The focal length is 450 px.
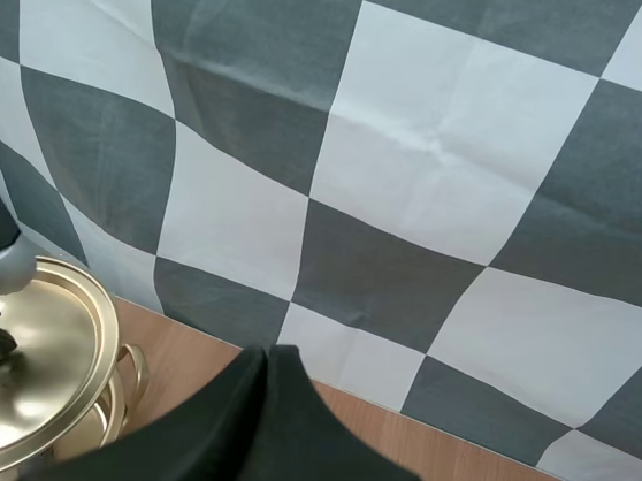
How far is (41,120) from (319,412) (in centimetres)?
49.5

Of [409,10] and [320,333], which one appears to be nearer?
[409,10]

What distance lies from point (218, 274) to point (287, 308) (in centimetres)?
8.5

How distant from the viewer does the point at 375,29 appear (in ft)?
0.980

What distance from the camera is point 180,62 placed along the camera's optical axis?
1.192 ft

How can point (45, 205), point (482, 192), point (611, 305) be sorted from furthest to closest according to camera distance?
1. point (45, 205)
2. point (611, 305)
3. point (482, 192)

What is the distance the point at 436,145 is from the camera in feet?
1.041

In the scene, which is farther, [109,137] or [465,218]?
[109,137]

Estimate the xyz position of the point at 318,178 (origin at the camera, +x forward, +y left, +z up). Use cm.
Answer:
(36.9, 0.2, 5.1)

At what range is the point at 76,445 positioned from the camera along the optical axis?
35.5cm

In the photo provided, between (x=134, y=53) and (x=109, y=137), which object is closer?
(x=134, y=53)

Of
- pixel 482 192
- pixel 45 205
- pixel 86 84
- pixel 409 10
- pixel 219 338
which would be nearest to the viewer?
pixel 409 10

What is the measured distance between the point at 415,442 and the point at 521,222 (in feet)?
0.921

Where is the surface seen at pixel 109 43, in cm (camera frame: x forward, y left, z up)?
(39.0, 18.6, 17.4)

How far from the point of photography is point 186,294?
51.1 centimetres

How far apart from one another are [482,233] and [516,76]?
0.115m

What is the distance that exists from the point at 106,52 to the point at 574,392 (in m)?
0.530

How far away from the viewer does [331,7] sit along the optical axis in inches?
11.89

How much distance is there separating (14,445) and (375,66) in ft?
1.144

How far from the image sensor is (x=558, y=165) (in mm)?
291

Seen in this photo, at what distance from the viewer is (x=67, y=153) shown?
46.7cm

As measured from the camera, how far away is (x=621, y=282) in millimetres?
329

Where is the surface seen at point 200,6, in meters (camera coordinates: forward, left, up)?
(0.330, 0.090, 0.175)
